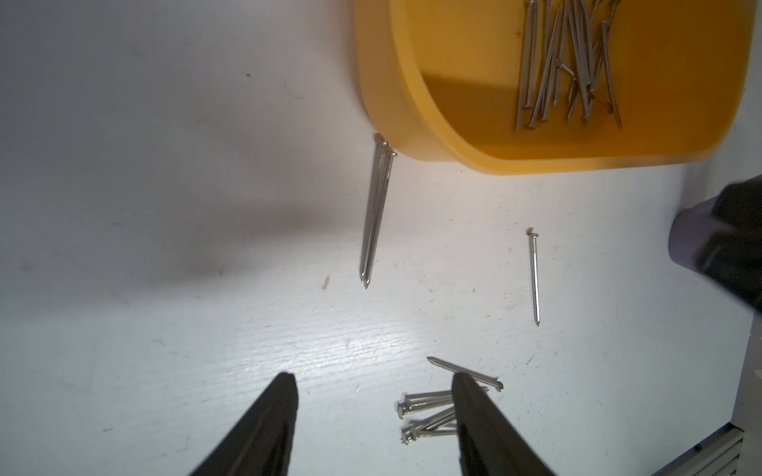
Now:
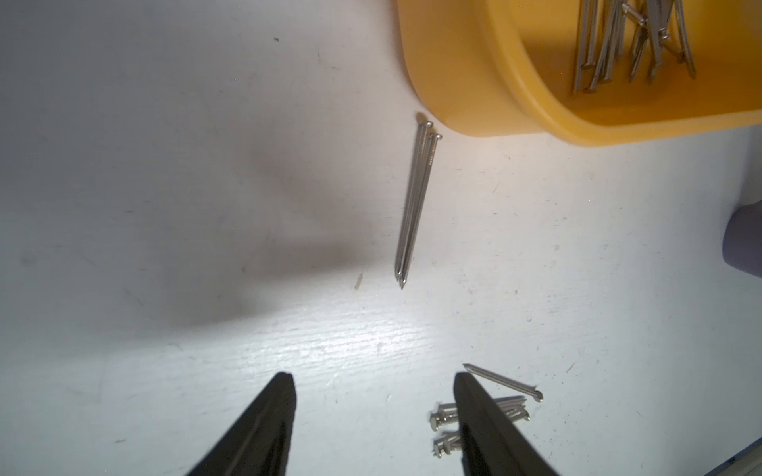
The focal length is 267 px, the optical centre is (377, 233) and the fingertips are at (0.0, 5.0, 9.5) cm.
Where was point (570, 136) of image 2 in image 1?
[483, 169]
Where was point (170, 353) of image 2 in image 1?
[154, 348]
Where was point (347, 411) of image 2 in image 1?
[318, 401]
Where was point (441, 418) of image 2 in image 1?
[407, 407]
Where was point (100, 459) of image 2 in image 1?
[89, 447]
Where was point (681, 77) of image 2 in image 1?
[610, 124]
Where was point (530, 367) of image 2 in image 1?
[491, 359]
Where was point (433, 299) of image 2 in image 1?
[396, 298]
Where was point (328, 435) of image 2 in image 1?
[301, 424]
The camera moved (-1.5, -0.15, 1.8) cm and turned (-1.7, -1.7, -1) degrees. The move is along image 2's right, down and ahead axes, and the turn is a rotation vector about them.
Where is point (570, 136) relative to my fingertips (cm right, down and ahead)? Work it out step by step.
Same point in image 1: (483, 169)
Lens distortion: small
Corrected for the turn = (483, 169) rotated by (1.7, 1.7, 1) degrees = (494, 162)
Shift in x = 494 - 570 = -76 px
Pixels from centre = 494 - 377 = 117 px
Depth = (focal length * move right - pixels from centre * move ahead) / shift = (267 * (-1.5) - 117 * 1.8) / (-76) = (-400.5 - 210.6) / (-76) = -611.1 / (-76) = 8.0 cm
Right of the camera ≈ 5.8 cm
Down from the camera ≈ -2.7 cm
Offset = (right, down, depth) - fingertips = (5.8, -2.7, 8.0) - (0.0, 5.0, 9.5) = (5.8, -7.7, -1.5) cm
Between the fingers? no
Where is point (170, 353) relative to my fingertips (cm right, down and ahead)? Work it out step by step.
Same point in image 1: (154, 348)
Lens distortion: small
Corrected for the turn = (154, 348) rotated by (1.7, 1.7, 1) degrees = (168, 332)
Shift in y = 332 - 353 = -21 px
Pixels from centre = 332 - 233 = 99 px
Depth = (focal length * move down - pixels from centre * move ahead) / shift = (267 * (-0.15) - 99 * 1.8) / (-21) = (-40.05 - 178.2) / (-21) = -218.25 / (-21) = 10.4 cm
Right of the camera ≈ -8.1 cm
Down from the camera ≈ 4.4 cm
Offset = (right, down, depth) - fingertips = (-8.1, 4.4, 10.4) - (0.0, 5.0, 9.5) = (-8.1, -0.6, 0.9) cm
Between the fingers? no
